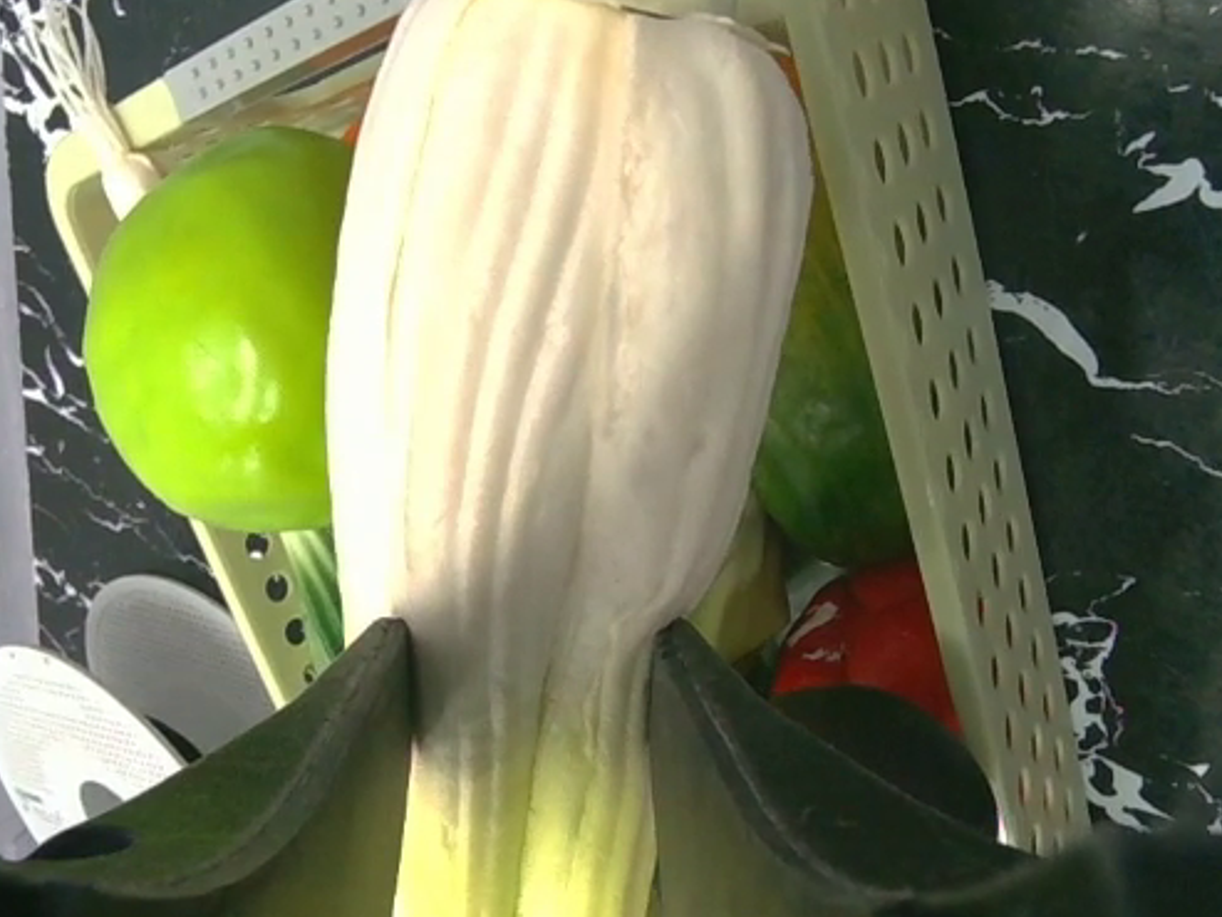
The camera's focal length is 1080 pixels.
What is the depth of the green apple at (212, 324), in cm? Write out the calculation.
Real size ~ 7.1 cm
Endpoints: (202, 518), (223, 142)
Apparent size = sqrt((223 - 202)**2 + (518 - 142)**2) = 377 px
Depth = focal length * real size / apparent size = 1080 * 7.1 / 377 = 20.3 cm
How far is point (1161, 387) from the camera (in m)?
0.227
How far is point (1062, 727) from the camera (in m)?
0.258
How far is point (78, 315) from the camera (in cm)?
44.1
